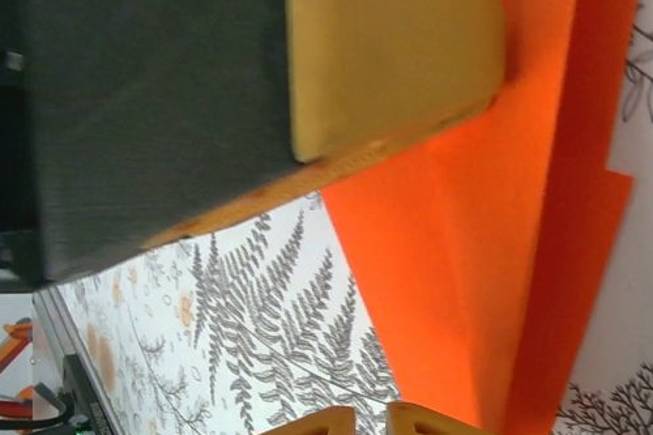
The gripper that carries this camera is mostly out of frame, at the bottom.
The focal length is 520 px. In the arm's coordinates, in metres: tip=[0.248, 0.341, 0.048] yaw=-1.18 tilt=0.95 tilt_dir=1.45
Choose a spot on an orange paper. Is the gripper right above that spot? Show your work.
Orange paper: pixel (447, 226)
Going straight down, the gripper lands at: (477, 392)
Error right in the picture ≈ -0.008 m
Error up in the picture ≈ 0.037 m
Picture right, in the arm's axes = (cos(yaw), sin(yaw)) = (cos(-1.18), sin(-1.18)) = (0.381, -0.925)
Picture up, in the arm's axes = (-sin(yaw), cos(yaw)) = (0.925, 0.381)
Move = error right * picture right + error up * picture up = -0.008 * (0.381, -0.925) + 0.037 * (0.925, 0.381) = (0.031, 0.021) m
Goal = tip + move = (0.248, 0.341) + (0.031, 0.021) = (0.279, 0.362) m
Length of the move = sqrt(0.031^2 + 0.021^2) = 0.037 m
Lined up (within 0.02 m)? 0.037 >= 0.02, so no
